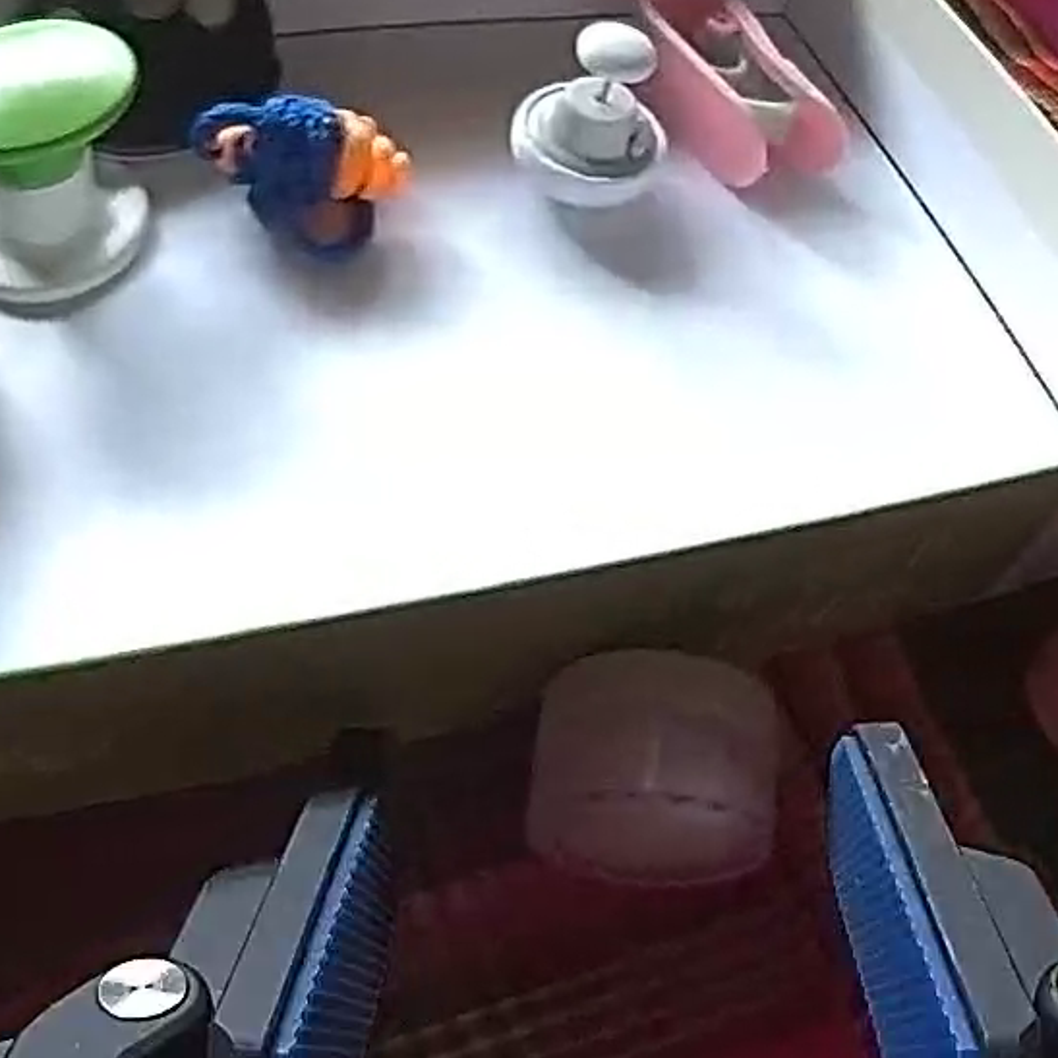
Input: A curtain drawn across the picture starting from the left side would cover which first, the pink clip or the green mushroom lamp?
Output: the green mushroom lamp
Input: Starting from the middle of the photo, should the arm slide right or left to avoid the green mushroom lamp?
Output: right
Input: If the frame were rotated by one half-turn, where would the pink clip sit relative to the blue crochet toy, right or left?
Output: left
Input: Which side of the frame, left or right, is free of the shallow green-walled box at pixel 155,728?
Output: right
